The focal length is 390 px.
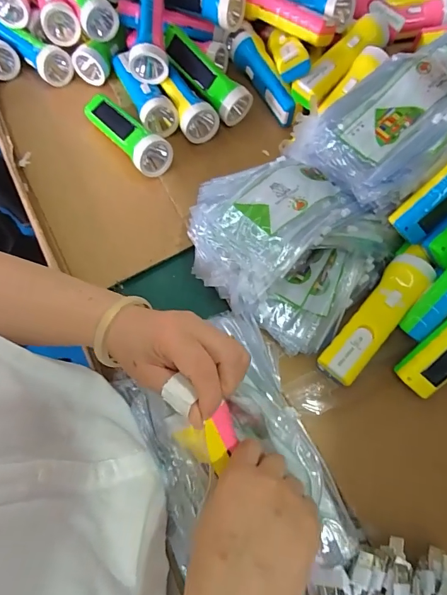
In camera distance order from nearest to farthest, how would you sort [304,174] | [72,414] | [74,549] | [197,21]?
[74,549] < [72,414] < [304,174] < [197,21]

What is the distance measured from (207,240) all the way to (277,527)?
313 mm

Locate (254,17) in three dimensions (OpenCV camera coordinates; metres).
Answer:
(0.049, -0.430, 0.612)

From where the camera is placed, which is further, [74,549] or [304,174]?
[304,174]

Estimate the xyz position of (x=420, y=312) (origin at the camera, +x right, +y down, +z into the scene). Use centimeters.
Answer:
(21.0, 1.7, 40.6)

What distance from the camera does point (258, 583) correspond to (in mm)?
209

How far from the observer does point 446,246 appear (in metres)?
0.41

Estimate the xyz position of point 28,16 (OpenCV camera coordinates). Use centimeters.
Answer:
(-31.2, -45.0, 65.1)

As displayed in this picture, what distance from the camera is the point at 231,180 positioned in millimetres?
499

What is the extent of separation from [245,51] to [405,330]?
47.7 cm

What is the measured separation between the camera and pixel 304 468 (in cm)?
32.9

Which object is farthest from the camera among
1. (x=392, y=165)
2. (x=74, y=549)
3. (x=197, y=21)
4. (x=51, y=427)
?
(x=197, y=21)

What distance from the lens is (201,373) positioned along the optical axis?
0.26 meters

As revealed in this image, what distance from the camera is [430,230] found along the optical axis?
0.42m

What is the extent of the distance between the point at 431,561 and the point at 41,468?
0.33m

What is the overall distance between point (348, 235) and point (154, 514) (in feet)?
1.11

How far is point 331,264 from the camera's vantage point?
0.44 m

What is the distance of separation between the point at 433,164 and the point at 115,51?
0.53 m

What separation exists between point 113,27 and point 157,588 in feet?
2.38

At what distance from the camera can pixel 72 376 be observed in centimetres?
38.6

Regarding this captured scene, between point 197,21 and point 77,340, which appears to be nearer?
point 77,340

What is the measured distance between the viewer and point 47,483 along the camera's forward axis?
25.4cm

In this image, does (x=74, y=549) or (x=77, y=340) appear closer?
(x=74, y=549)
